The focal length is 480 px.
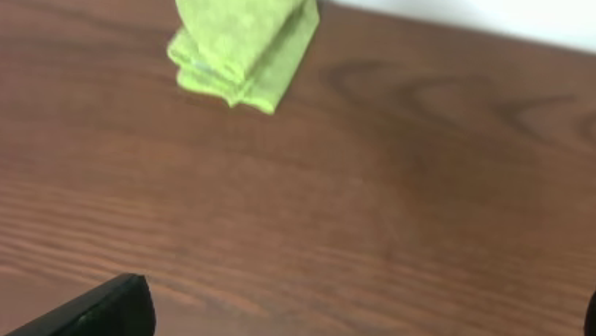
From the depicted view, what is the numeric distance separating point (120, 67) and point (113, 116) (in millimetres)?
57

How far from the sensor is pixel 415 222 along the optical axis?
0.460 m

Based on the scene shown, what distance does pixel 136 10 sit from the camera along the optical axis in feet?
1.808

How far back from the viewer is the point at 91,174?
19.12 inches

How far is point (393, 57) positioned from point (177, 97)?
238 millimetres

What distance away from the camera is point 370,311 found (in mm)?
434

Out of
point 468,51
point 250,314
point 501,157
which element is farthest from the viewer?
point 468,51

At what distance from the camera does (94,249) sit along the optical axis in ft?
1.514

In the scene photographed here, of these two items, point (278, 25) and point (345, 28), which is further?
point (345, 28)

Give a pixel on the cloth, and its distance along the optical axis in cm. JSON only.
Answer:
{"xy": [243, 54], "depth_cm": 46.5}

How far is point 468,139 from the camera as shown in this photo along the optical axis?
48.9 cm

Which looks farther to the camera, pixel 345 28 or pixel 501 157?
pixel 345 28

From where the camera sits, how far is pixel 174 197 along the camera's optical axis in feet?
1.562

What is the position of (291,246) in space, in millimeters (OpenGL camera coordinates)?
(-5, -73, -456)

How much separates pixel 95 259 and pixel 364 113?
28.9 centimetres

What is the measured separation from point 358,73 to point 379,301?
0.791 feet

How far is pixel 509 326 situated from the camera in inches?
16.72

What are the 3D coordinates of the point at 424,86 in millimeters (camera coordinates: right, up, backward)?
(141, 90, -511)
